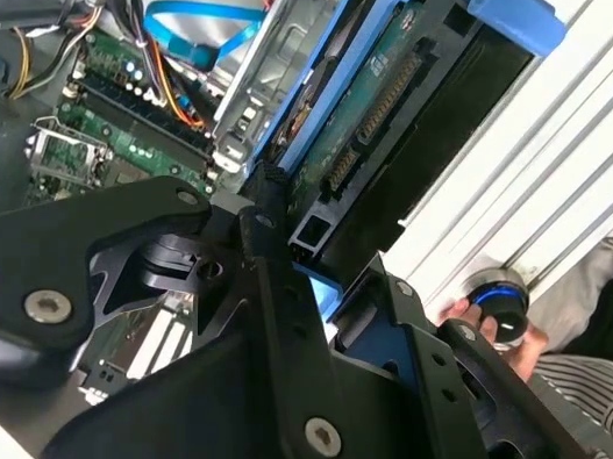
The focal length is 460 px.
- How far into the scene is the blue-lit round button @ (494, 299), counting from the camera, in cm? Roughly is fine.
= 49
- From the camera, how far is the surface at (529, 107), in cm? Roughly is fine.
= 43
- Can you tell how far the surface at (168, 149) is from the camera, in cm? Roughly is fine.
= 44
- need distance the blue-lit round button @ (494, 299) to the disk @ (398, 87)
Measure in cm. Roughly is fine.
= 43
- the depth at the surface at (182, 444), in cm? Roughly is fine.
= 6
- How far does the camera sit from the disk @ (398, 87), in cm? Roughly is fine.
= 11
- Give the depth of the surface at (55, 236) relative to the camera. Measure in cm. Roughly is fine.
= 8
